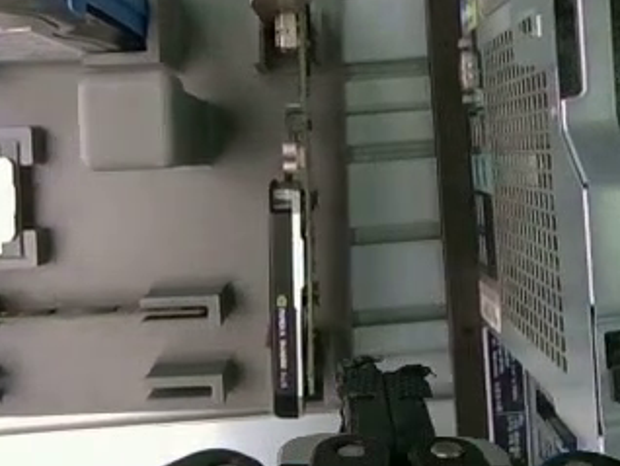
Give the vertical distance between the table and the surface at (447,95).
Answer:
Around 1.8 centimetres.
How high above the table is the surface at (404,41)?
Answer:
Around 0.0 centimetres.
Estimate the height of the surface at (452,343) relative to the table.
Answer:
Around 1.6 centimetres.
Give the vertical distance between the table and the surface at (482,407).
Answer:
Around 1.8 centimetres.
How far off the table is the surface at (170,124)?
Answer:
Around 14.5 centimetres.
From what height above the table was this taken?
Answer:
Around 37.1 centimetres.
